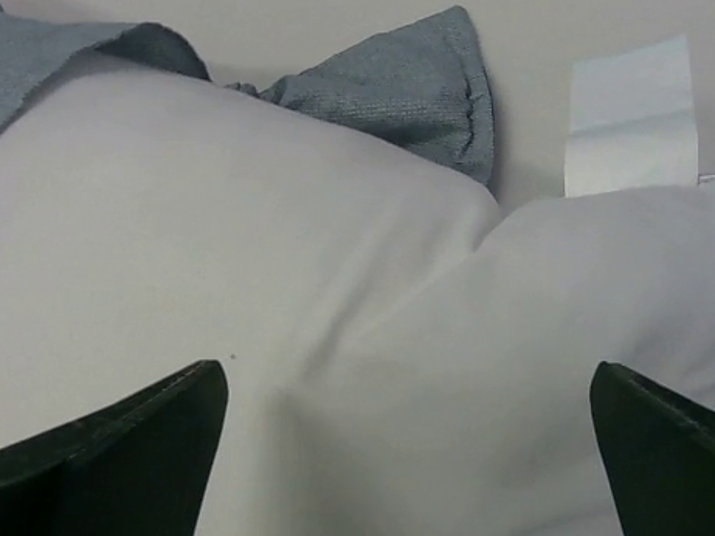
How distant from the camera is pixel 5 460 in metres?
0.090

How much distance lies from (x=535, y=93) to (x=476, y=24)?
2.72 inches

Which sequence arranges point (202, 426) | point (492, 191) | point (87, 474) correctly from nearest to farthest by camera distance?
point (87, 474), point (202, 426), point (492, 191)

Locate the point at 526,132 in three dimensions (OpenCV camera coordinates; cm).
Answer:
(11.1, -8.8, 39.5)

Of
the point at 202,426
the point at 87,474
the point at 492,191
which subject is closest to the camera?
the point at 87,474

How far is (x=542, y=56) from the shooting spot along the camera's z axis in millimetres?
407

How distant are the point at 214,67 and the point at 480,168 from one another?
219 mm

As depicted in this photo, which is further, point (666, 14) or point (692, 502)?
point (666, 14)

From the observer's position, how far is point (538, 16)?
415 millimetres

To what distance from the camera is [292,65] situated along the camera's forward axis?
1.488 ft

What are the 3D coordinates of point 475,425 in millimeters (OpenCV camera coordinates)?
(32, 42, 160)

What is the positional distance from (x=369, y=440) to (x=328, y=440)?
0.012m

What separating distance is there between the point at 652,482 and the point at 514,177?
30.3 cm

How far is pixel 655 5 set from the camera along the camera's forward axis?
0.397 metres

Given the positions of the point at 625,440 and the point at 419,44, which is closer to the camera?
the point at 625,440

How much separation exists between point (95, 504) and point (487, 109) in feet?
1.162

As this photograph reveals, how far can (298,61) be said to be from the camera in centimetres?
45.3

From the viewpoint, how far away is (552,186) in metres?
0.380

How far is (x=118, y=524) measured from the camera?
99 mm

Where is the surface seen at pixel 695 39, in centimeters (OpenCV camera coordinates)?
(21.9, -14.8, 38.4)

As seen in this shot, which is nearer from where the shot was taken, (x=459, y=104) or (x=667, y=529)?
(x=667, y=529)

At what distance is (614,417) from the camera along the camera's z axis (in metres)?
0.127

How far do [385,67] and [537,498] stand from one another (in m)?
0.322
